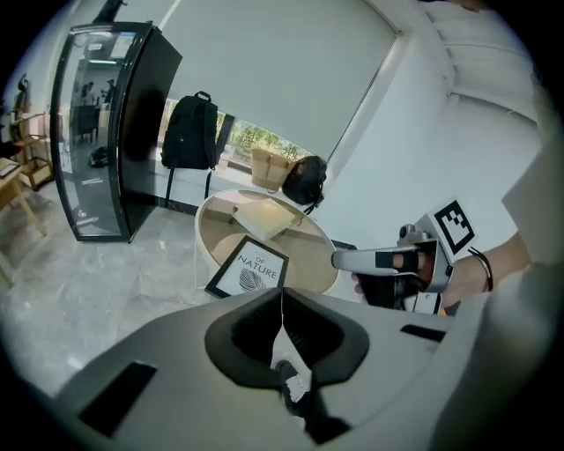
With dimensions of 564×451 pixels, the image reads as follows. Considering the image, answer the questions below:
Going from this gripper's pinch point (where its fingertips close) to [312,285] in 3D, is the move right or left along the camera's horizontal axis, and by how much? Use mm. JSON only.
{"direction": "right", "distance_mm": 96}

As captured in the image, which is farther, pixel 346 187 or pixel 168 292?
pixel 346 187

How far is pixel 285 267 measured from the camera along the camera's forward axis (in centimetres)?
37.3

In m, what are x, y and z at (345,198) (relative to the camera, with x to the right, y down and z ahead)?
(0.615, -0.238, 1.203)

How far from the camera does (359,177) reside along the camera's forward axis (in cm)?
108.5

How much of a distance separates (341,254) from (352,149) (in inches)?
44.88

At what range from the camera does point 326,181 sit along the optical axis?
46.41 inches

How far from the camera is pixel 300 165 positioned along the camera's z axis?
0.997 meters

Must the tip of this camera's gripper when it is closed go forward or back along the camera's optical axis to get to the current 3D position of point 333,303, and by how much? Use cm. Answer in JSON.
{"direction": "back", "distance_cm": 3.9}

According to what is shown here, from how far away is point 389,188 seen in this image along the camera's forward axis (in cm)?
122.0

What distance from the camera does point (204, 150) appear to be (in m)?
0.751

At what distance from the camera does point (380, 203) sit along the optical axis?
1.328 metres

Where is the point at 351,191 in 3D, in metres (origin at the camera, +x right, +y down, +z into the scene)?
(0.665, -0.301, 1.165)

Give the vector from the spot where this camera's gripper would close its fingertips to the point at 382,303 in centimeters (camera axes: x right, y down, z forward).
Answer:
(13.4, 5.9, 3.3)

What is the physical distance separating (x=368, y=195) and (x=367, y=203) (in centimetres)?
11.5

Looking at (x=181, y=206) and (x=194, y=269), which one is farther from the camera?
(x=181, y=206)

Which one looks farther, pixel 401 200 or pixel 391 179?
pixel 401 200

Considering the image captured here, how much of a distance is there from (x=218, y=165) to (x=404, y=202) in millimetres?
2153

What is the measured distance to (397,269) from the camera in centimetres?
12.6

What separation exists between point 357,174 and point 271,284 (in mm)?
1188

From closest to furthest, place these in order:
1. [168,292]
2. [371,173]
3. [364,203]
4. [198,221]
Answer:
[198,221]
[168,292]
[371,173]
[364,203]

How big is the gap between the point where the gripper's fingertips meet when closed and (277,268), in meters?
0.259

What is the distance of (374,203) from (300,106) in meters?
1.221

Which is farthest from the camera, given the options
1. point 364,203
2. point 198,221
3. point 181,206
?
point 364,203

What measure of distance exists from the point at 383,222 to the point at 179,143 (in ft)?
7.365

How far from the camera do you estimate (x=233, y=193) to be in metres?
0.610

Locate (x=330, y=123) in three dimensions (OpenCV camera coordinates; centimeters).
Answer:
(43.7, -87.9, 97.5)
